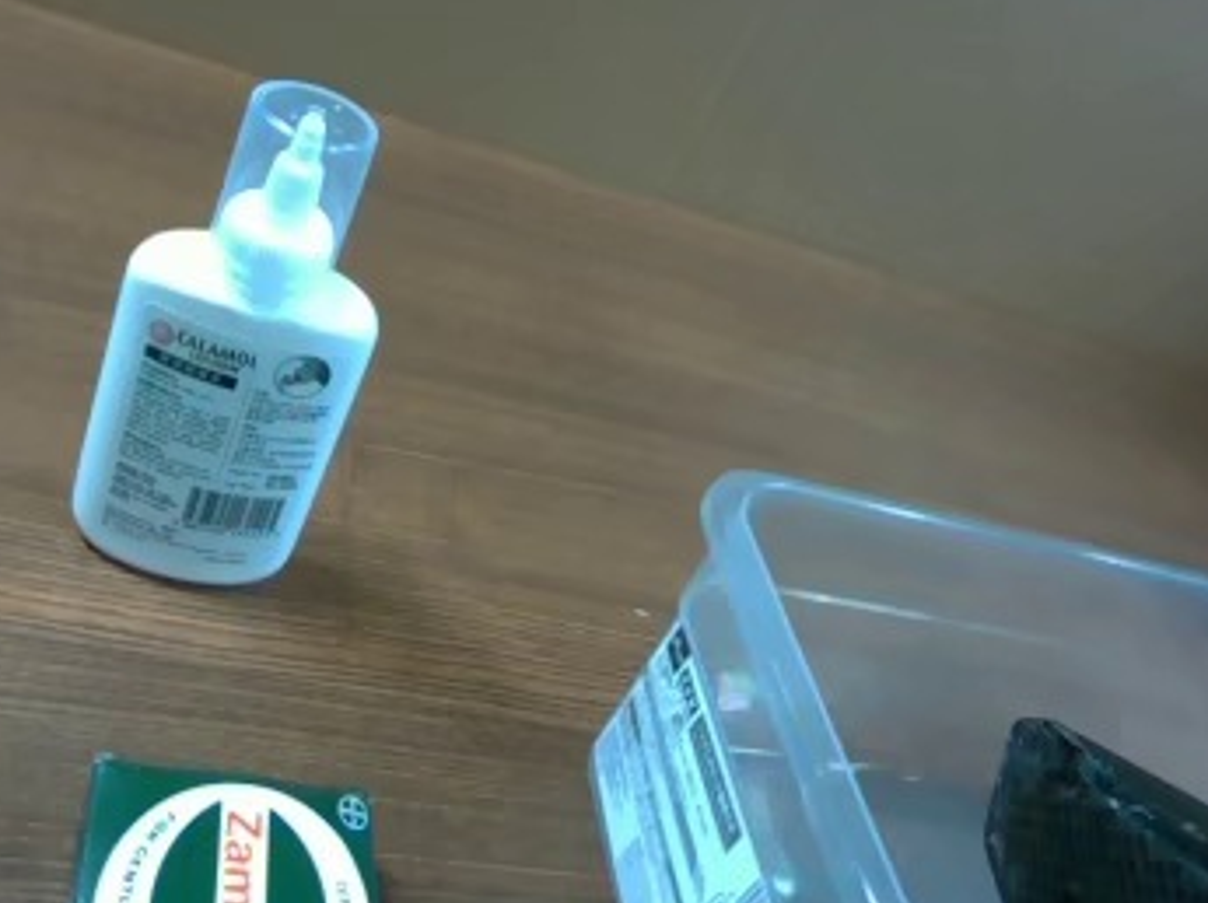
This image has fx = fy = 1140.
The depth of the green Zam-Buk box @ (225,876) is 9 inches.
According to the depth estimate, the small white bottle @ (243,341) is 10 inches from the camera.
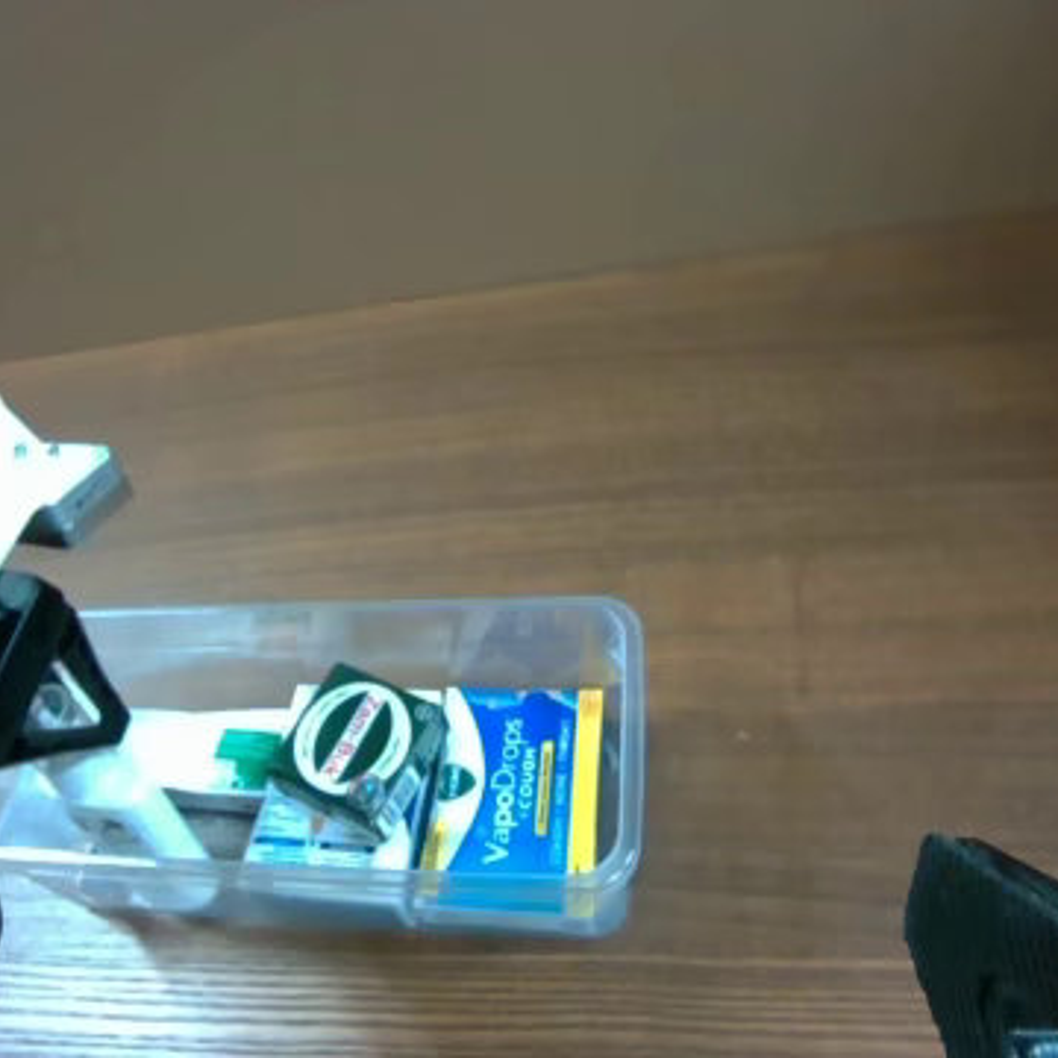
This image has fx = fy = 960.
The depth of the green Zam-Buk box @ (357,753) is 17 inches.
